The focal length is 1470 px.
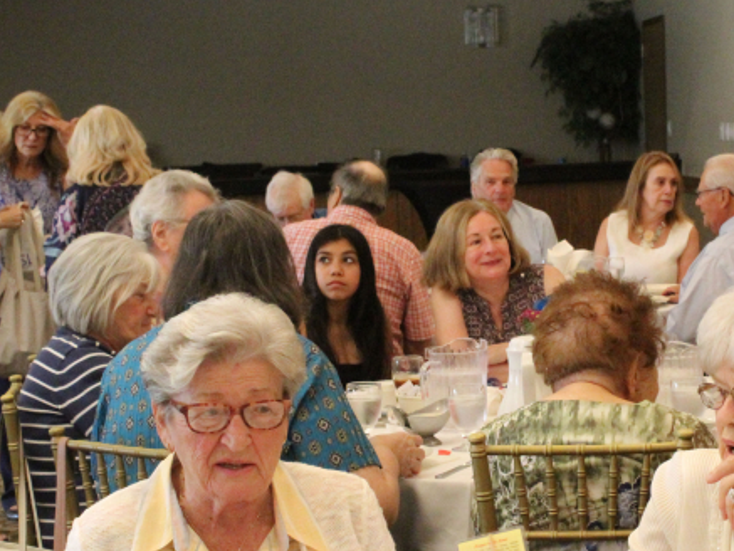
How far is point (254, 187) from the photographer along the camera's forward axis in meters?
11.6

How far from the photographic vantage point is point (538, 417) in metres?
2.81

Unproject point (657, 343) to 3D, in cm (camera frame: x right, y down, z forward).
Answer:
(61, 14, 306)

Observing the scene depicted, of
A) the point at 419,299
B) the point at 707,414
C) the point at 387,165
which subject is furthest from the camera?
the point at 387,165

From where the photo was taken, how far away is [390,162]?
14659 millimetres

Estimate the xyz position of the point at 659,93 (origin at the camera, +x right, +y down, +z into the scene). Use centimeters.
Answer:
(274, -172, 1372)

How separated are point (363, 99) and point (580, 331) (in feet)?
41.2

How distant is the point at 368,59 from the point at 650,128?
3046 mm

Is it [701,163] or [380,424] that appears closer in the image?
[380,424]

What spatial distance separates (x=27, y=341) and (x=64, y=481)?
309 centimetres

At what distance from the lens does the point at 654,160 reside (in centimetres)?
739

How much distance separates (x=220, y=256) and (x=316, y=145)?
39.5 feet

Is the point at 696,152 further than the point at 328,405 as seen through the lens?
Yes

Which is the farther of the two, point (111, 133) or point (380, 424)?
point (111, 133)

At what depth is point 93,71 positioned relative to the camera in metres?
15.4

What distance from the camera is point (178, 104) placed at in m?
15.4

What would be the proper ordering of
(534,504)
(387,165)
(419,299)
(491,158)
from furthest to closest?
(387,165) → (491,158) → (419,299) → (534,504)

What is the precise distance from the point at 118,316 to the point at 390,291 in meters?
2.07

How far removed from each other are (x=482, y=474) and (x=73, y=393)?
48.1 inches

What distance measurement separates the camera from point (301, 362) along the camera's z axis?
234 centimetres

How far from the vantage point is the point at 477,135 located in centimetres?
1531

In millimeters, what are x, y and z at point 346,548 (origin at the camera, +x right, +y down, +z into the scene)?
(-31, 413, 2227)

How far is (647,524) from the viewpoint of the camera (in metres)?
2.22
